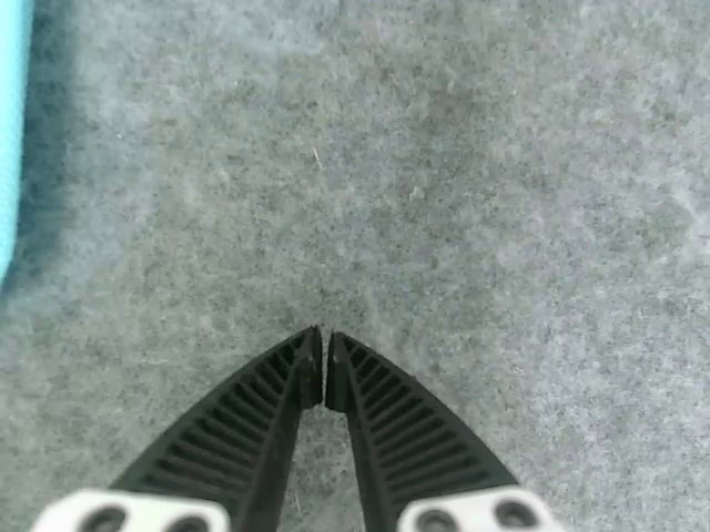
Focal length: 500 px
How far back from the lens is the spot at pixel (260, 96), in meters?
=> Estimated at 0.129 m.
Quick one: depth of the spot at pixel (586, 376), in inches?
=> It's 5.8 in away.
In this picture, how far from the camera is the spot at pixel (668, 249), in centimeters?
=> The camera is 15.4 cm from the spot at pixel (668, 249).
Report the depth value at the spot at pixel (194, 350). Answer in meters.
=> The depth is 0.124 m.
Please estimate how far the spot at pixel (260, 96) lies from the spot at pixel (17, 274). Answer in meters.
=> Roughly 0.072 m.
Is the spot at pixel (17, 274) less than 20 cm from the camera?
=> yep
